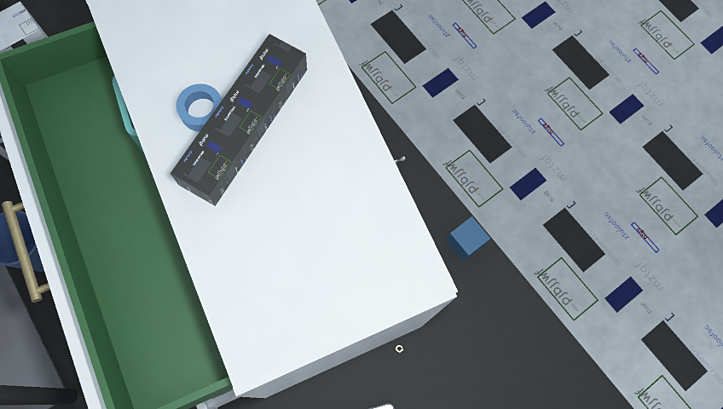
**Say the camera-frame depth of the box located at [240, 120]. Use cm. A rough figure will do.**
70 cm

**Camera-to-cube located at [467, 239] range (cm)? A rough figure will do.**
98 cm

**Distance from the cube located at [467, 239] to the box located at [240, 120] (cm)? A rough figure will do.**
42 cm

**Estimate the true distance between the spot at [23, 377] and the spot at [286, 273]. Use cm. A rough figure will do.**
50 cm

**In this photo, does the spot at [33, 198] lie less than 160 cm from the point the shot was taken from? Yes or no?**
yes

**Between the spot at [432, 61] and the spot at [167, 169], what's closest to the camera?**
the spot at [167, 169]

